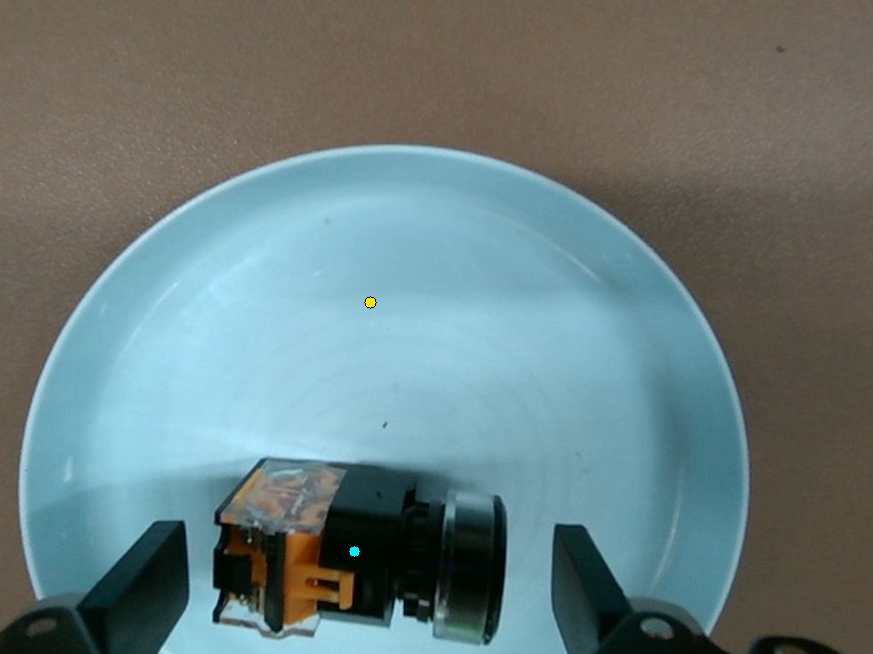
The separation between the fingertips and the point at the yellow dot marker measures 6.8 centimetres.
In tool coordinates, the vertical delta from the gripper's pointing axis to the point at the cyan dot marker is 1.3 centimetres up.
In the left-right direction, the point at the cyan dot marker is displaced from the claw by 0.2 centimetres left.
